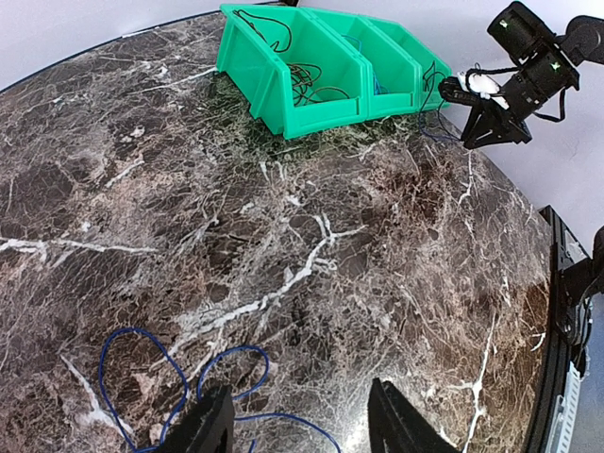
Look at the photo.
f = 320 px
Estimate the straight-line distance from the gripper tips to the green three-compartment bin at (365, 65). Measure in millimeters. Answer in a sentence. -> Distance is 346 mm.
If I wanted my jaws lined up with the green plastic bin at (257, 68), how far would I slide sideways (millimeters)? Tell me briefly. -> Best guess: 43 mm to the left.
How far ahead along the tool axis is the green plastic bin at (257, 68) from the TCP (millimeters)? Tell me briefly. -> 287 mm or so.
